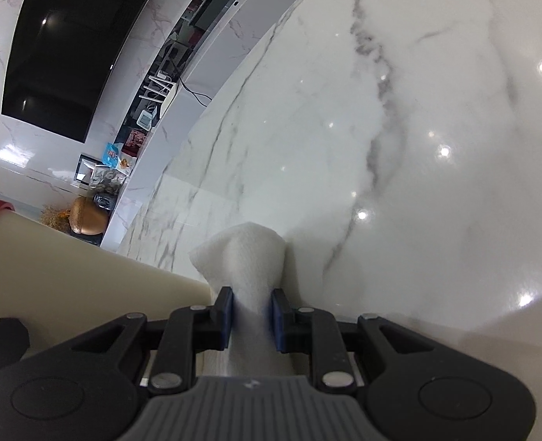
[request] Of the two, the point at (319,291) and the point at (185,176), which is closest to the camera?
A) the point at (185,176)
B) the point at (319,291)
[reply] B) the point at (319,291)
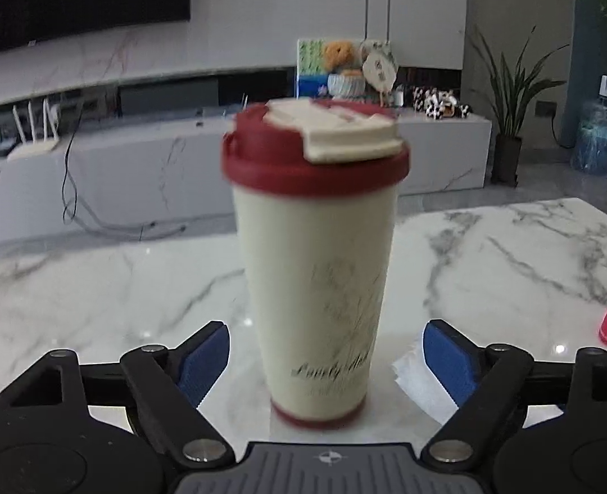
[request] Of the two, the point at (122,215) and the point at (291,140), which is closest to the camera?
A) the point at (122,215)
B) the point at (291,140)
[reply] B) the point at (291,140)
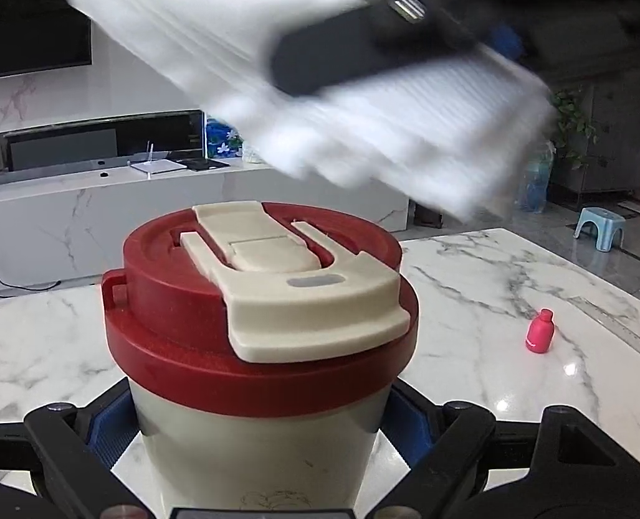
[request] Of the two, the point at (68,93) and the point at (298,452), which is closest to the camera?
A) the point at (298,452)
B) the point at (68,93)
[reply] A) the point at (298,452)
